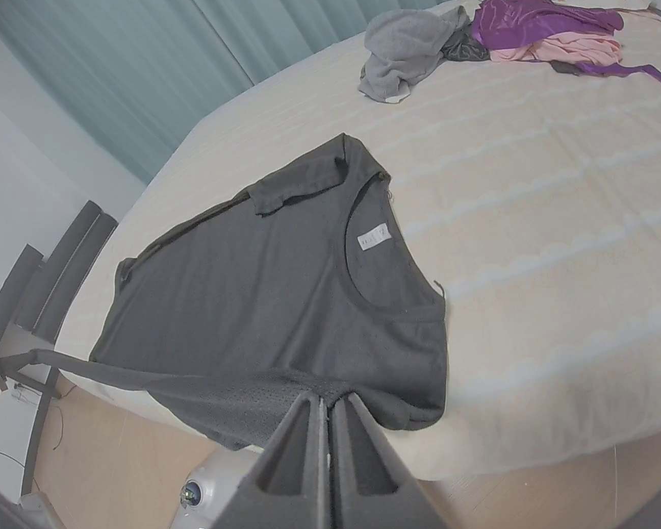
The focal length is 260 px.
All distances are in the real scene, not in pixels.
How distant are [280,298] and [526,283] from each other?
8.81 inches

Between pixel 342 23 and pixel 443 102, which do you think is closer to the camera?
pixel 443 102

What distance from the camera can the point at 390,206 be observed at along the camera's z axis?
276 mm

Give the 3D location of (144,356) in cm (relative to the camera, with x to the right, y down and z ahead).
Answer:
(-27.0, 13.6, 32.2)

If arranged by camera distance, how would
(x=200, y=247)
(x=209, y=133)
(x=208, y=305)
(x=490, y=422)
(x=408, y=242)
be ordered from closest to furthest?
(x=490, y=422), (x=408, y=242), (x=208, y=305), (x=200, y=247), (x=209, y=133)

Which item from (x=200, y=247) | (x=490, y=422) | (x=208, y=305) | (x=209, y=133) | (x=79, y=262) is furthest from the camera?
(x=79, y=262)

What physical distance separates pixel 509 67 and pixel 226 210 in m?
0.558

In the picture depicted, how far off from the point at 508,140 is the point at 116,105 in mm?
2551

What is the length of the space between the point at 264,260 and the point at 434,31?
0.526m

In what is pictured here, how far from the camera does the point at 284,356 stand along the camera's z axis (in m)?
0.227

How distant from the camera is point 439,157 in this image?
286mm

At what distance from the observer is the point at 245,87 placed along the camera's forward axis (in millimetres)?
1483

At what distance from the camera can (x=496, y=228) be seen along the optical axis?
0.684 feet

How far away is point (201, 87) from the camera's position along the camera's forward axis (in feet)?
4.815

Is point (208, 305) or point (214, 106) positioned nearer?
point (208, 305)

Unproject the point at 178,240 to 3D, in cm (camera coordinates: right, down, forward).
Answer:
(-30.3, -4.7, 47.9)

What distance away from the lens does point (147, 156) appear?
1.973 meters

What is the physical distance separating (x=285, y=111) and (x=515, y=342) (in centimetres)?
71.3

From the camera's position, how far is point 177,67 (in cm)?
133.5

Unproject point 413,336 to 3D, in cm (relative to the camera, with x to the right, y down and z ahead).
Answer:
(6.3, 5.4, 19.0)

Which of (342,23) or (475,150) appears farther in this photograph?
(342,23)

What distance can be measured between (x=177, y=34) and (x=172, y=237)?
164.5cm

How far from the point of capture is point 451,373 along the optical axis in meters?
0.167
